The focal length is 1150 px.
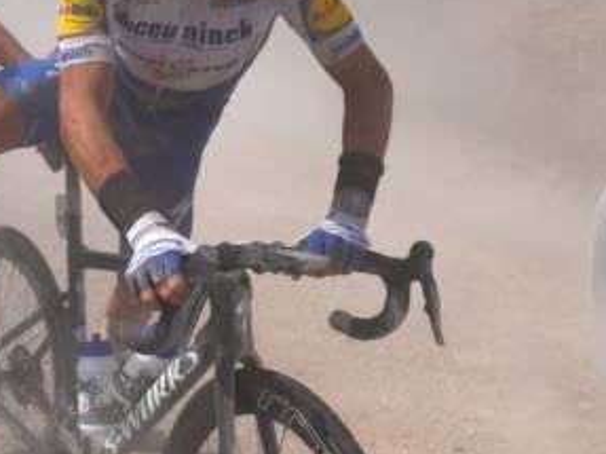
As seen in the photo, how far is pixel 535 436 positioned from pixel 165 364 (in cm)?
189

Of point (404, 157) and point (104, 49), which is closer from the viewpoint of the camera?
point (104, 49)

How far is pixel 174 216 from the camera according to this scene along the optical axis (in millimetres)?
3294

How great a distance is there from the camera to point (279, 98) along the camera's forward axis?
9328 millimetres

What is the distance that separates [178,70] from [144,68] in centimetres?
9

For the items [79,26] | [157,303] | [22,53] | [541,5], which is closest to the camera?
[157,303]

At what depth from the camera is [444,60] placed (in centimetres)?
925

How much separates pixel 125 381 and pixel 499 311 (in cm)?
271

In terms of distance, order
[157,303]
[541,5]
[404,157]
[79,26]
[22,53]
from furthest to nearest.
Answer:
[541,5] → [404,157] → [22,53] → [79,26] → [157,303]

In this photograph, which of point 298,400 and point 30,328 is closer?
point 298,400

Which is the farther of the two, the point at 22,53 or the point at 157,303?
the point at 22,53

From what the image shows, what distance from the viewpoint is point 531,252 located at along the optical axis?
238 inches

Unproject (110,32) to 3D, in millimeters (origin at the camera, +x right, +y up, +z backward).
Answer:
(-472, 481, -2797)

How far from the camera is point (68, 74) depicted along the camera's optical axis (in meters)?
2.67

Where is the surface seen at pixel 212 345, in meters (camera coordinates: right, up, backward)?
(-0.20, -0.26, -2.50)

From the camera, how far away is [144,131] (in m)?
3.09

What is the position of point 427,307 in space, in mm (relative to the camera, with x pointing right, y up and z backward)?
(250, -165, -2438)

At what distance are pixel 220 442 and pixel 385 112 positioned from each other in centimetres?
91

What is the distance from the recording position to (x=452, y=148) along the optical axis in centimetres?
772

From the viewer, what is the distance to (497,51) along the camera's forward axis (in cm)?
894

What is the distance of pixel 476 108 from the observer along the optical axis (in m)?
8.33

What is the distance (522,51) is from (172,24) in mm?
6220

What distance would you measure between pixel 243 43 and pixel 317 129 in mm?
5506
